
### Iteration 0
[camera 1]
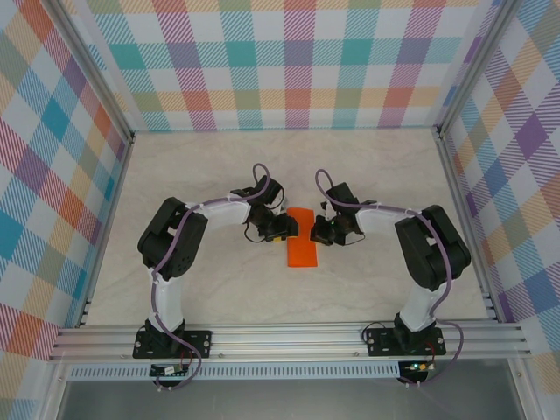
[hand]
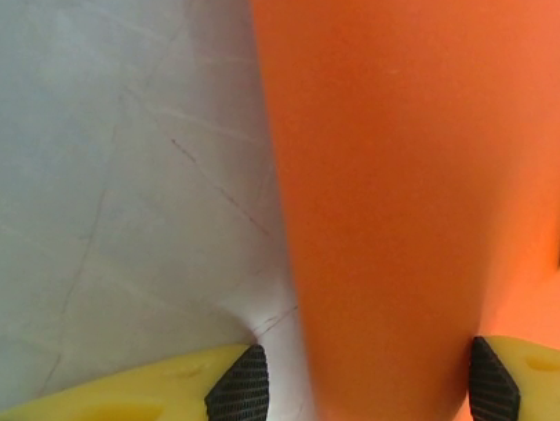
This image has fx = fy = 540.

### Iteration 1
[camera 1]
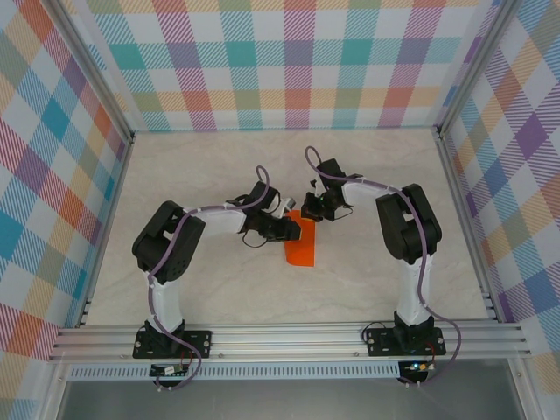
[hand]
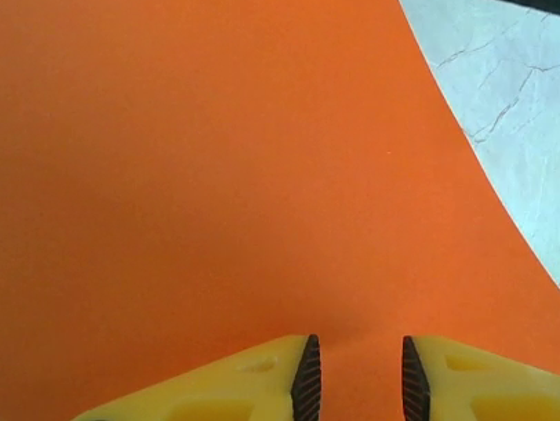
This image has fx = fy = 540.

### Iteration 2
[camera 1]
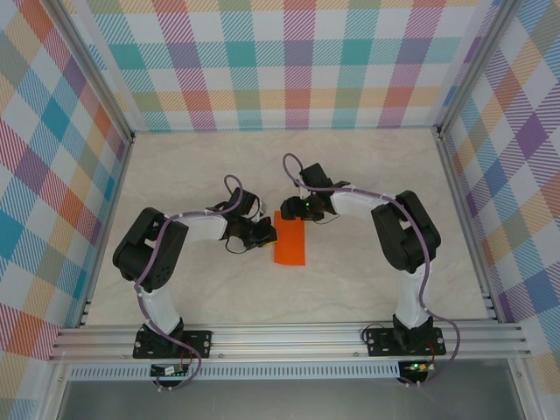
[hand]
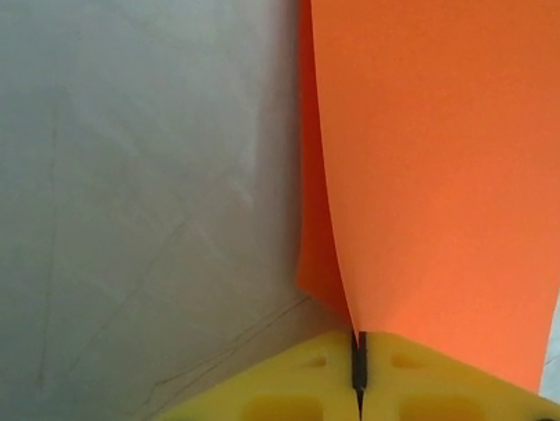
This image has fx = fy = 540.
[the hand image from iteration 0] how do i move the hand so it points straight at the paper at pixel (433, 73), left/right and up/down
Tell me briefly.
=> 11 millimeters right and 48 millimeters up should do it.
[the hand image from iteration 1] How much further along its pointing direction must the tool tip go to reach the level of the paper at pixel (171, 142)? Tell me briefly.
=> 14 millimeters from the fingertips.
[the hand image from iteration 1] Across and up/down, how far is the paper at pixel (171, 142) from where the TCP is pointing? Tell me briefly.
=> 31 millimeters left and 35 millimeters up, then it's aligned.
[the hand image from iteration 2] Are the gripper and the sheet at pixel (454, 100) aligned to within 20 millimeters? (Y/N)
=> N
